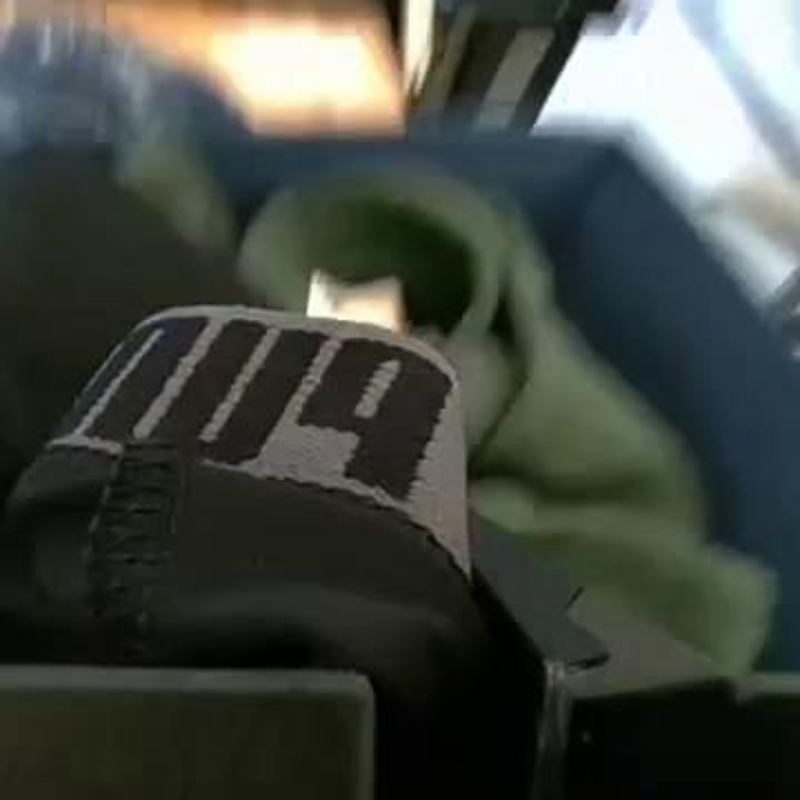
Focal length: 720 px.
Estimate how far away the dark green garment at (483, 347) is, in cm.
28.2
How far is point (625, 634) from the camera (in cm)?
6.4
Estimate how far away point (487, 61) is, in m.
0.843
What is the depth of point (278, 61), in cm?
73.5
